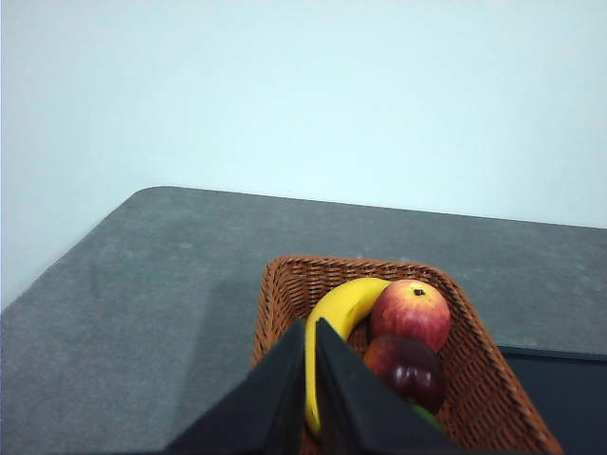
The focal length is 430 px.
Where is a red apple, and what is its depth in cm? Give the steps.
Position in the image: (410, 308)
Endpoints: (374, 303), (450, 321)
Apparent size = sqrt((450 - 374)**2 + (321 - 303)**2) = 78 px
Actual size ~ 6.6 cm
Depth = focal length * actual size / apparent size = 430 * 6.6 / 78 = 36.4 cm
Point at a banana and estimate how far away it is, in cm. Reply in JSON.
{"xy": [346, 303], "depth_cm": 39.5}
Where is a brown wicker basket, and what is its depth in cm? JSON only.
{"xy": [487, 411], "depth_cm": 31.7}
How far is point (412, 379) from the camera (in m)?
0.312
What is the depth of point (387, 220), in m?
0.726
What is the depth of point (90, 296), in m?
0.451
